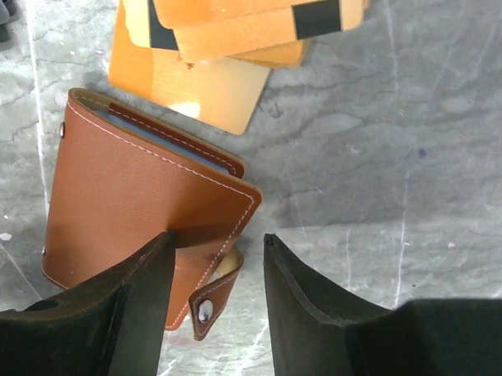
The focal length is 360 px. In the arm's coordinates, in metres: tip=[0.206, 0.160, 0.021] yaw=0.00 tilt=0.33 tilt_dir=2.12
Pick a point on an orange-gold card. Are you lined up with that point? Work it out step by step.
Orange-gold card: at (210, 89)
Going straight down, the gripper lands at: (217, 239)
Gap right in the image ≈ -0.004 m
Gap up in the image ≈ 0.059 m
Image right, in the arm's axes = (cos(yaw), sin(yaw)) = (cos(0.00), sin(0.00)) = (1.000, 0.000)
Image up, in the arm's axes = (-sin(yaw), cos(yaw)) = (0.000, 1.000)
Move = gap right * image right + gap up * image up = -0.004 * (1.000, 0.000) + 0.059 * (0.000, 1.000) = (-0.004, 0.059) m
New position = tip + move = (0.206, 0.160) + (-0.004, 0.059) = (0.202, 0.219) m
Distance to move = sqrt((-0.004)^2 + 0.059^2) = 0.059 m
Lined up (within 0.02 m)? 0.059 >= 0.02, so no
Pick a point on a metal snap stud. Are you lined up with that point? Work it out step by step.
Metal snap stud: at (205, 306)
Going straight down, the gripper lands at: (217, 239)
Gap right in the image ≈ -0.003 m
Gap up in the image ≈ -0.026 m
Image right, in the arm's axes = (cos(yaw), sin(yaw)) = (cos(0.00), sin(0.00)) = (1.000, 0.000)
Image up, in the arm's axes = (-sin(yaw), cos(yaw)) = (0.000, 1.000)
Move = gap right * image right + gap up * image up = -0.003 * (1.000, 0.000) + (-0.026) * (0.000, 1.000) = (-0.003, -0.026) m
New position = tip + move = (0.206, 0.160) + (-0.003, -0.026) = (0.203, 0.134) m
Distance to move = sqrt((-0.003)^2 + (-0.026)^2) = 0.026 m
Lined up (within 0.02 m)? 0.026 >= 0.02, so no
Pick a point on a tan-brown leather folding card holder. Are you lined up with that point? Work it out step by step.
Tan-brown leather folding card holder: at (146, 181)
Going straight down, the gripper lands at: (217, 239)
Gap right in the image ≈ -0.028 m
Gap up in the image ≈ 0.025 m
Image right, in the arm's axes = (cos(yaw), sin(yaw)) = (cos(0.00), sin(0.00)) = (1.000, 0.000)
Image up, in the arm's axes = (-sin(yaw), cos(yaw)) = (0.000, 1.000)
Move = gap right * image right + gap up * image up = -0.028 * (1.000, 0.000) + 0.025 * (0.000, 1.000) = (-0.028, 0.025) m
New position = tip + move = (0.206, 0.160) + (-0.028, 0.025) = (0.178, 0.185) m
Distance to move = sqrt((-0.028)^2 + 0.025^2) = 0.038 m
Lined up (within 0.02 m)? 0.038 >= 0.02, so no
